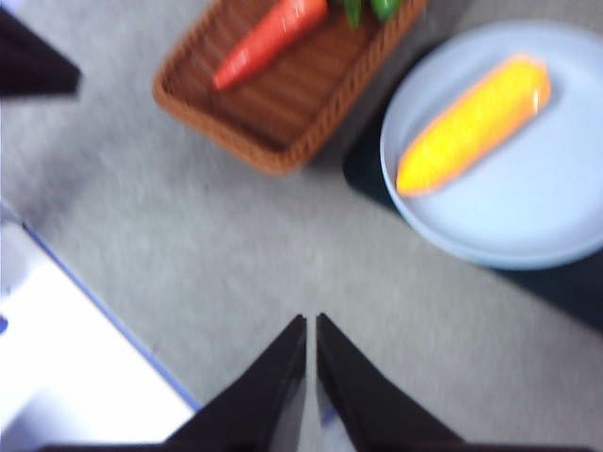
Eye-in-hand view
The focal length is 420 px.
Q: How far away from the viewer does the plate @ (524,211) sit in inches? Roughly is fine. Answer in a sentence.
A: Its depth is about 13 inches.
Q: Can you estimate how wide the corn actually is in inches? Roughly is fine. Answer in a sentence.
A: I'd estimate 2 inches.
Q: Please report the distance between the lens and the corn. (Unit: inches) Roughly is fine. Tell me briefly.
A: Approximately 13 inches.
